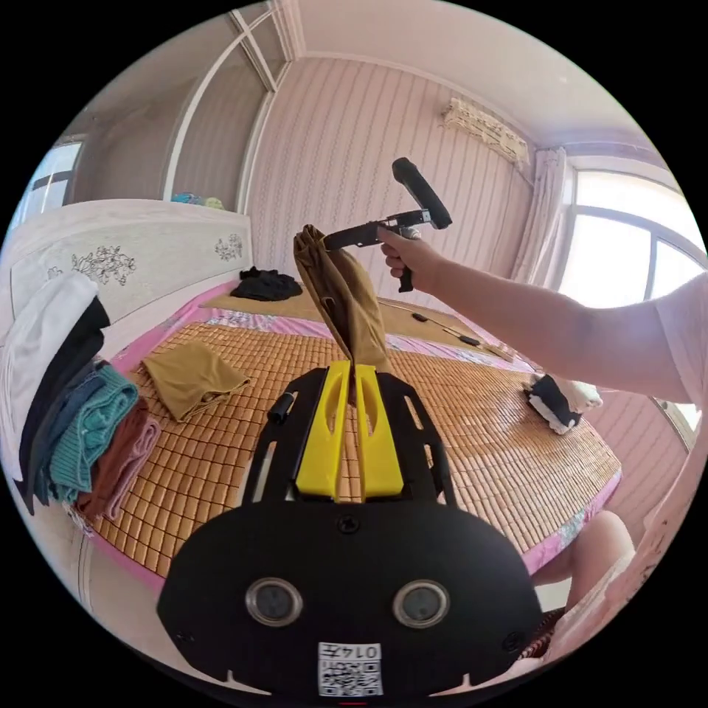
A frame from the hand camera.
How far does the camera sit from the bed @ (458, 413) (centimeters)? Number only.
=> 64.3
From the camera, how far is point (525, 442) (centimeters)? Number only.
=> 55.4
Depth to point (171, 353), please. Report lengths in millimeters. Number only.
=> 613
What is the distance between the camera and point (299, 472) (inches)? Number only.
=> 2.5
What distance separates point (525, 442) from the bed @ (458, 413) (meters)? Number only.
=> 0.286
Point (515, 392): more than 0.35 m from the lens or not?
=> Yes.
